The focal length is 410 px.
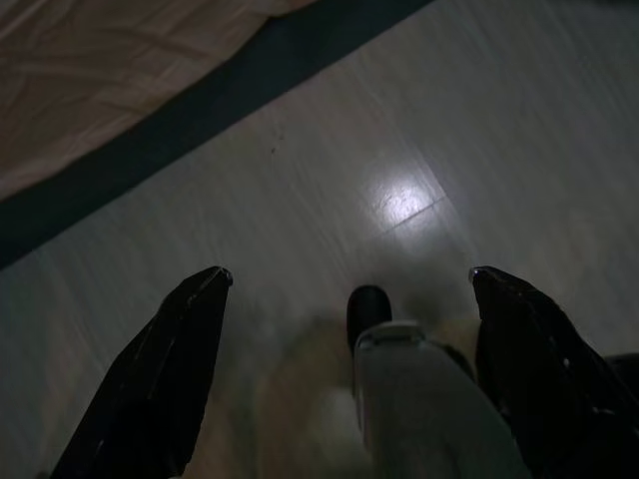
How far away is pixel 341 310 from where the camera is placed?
622 millimetres

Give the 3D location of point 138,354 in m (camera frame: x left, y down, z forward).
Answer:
(0.033, 0.021, 0.073)

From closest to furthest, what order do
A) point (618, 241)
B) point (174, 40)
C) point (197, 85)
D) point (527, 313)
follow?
point (527, 313), point (174, 40), point (197, 85), point (618, 241)

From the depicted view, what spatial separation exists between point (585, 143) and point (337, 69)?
0.392 meters

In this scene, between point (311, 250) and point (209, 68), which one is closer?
point (209, 68)

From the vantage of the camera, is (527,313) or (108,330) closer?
(527,313)

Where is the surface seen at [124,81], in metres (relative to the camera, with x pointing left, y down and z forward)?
(0.196, -0.155, 0.402)

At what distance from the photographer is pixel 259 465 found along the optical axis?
2.071ft

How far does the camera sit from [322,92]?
24.81 inches

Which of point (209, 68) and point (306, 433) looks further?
point (306, 433)

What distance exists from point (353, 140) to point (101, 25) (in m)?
0.374

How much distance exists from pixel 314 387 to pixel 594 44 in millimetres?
672

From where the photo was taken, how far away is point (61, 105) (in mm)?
384

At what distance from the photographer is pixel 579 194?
605 millimetres

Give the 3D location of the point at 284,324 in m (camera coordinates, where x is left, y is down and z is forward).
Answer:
(0.058, 0.136, 0.627)

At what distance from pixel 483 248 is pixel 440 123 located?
0.202 metres

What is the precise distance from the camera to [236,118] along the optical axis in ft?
2.063

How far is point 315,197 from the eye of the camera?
2.062 ft

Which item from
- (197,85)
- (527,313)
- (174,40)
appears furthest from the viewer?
(197,85)

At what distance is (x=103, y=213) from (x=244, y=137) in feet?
0.849

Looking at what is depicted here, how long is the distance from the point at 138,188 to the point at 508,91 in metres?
0.596

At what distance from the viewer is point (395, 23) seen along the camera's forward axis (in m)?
0.621

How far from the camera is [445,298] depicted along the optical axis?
613 mm
